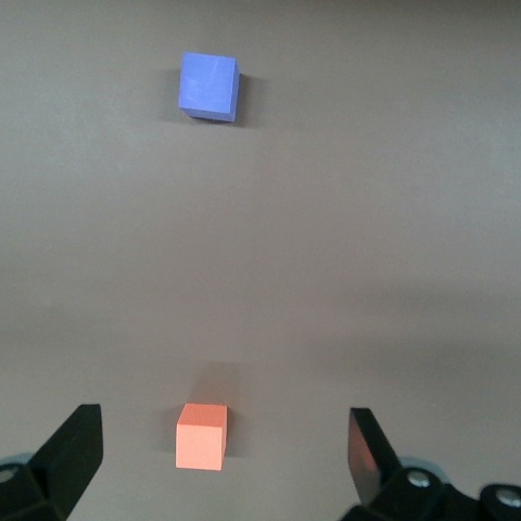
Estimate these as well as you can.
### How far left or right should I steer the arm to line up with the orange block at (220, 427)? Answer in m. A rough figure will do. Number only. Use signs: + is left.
0.03

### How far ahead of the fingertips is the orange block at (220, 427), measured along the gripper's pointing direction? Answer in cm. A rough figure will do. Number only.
36

